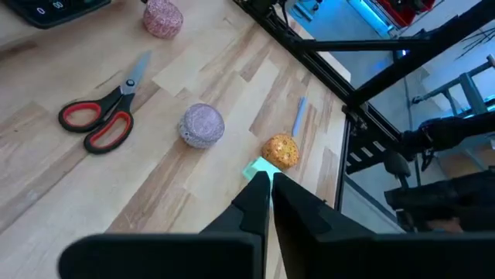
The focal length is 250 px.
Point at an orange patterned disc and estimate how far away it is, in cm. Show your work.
Location: (279, 151)
Edges: (269, 139), (294, 164)
Size in pixels = √((294 − 269)² + (164 − 139)²) = 35 px
Real size ≈ 6.5 cm
Depth = focal length × real size / size in pixels = 250 × 6.5 / 35 = 46.4 cm
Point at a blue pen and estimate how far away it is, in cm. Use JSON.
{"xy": [303, 98], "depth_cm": 65.1}
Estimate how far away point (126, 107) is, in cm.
35.3
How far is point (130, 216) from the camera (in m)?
0.303
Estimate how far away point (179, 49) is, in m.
0.481
